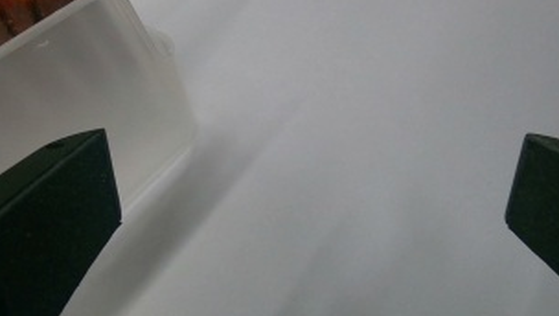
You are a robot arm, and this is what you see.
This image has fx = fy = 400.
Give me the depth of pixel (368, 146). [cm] 18.2
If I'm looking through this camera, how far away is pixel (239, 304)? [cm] 14.8
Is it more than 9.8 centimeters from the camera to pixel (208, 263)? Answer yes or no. yes
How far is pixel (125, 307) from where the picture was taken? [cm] 15.6
